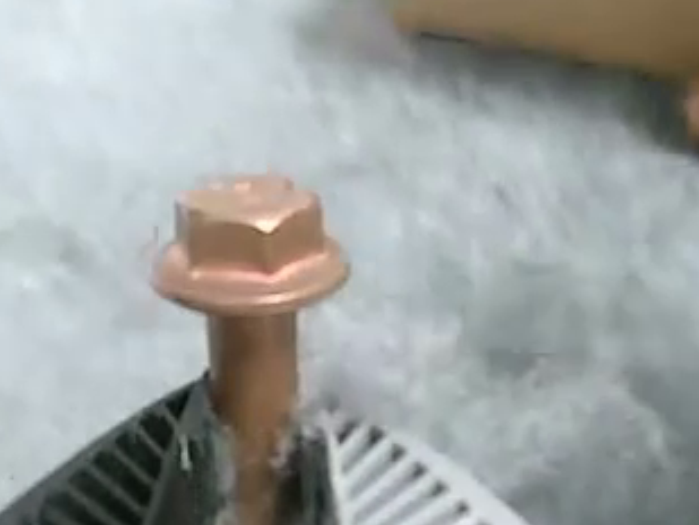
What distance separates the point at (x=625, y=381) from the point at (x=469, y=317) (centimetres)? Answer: 3.6 cm
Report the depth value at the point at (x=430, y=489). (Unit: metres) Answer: 0.111 m
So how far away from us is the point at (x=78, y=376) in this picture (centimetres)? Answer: 25.1 cm
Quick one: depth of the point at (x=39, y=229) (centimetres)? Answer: 28.8 cm
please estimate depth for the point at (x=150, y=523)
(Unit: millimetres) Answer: 105 mm
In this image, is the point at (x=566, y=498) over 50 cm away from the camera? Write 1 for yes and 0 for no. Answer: 0
